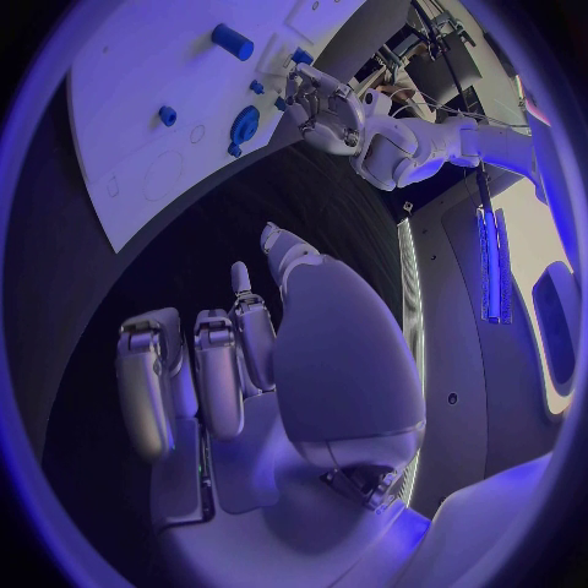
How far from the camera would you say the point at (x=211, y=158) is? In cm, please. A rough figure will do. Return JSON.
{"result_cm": 22}
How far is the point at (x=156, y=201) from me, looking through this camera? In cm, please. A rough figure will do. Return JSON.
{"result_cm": 17}
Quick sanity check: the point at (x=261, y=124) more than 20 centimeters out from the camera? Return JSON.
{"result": true}
